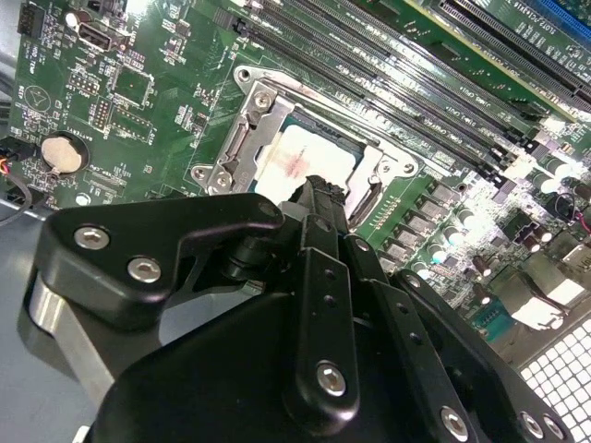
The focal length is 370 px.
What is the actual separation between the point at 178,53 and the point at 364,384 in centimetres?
15.7

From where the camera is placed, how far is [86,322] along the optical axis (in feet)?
0.213

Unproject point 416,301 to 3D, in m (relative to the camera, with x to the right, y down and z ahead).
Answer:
(0.036, 0.024, 0.109)

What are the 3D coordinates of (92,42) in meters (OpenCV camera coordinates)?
(-0.086, -0.076, 0.155)

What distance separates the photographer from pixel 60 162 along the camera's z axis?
0.187 m

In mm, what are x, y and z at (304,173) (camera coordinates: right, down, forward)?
(5, -23, 184)

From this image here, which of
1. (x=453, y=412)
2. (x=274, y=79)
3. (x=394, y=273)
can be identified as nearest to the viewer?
(x=453, y=412)

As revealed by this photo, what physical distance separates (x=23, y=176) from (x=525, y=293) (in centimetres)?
28.2

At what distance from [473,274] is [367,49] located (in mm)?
147

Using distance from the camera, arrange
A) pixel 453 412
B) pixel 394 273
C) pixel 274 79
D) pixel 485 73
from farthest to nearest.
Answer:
pixel 274 79 → pixel 485 73 → pixel 394 273 → pixel 453 412

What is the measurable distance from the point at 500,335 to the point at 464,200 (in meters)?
0.097

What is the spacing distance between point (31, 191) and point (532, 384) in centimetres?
29.9

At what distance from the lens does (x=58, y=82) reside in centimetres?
17.3

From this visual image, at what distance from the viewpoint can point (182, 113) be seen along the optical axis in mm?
179

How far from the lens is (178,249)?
7.8cm

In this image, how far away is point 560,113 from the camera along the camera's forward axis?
145 millimetres

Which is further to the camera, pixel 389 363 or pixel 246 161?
pixel 246 161

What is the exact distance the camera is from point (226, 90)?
0.173 meters

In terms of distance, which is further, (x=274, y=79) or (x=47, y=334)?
(x=274, y=79)

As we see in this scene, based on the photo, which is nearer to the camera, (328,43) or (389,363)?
(389,363)

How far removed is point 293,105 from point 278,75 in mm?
15

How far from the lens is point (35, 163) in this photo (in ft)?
0.637

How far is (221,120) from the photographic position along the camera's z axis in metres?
0.180
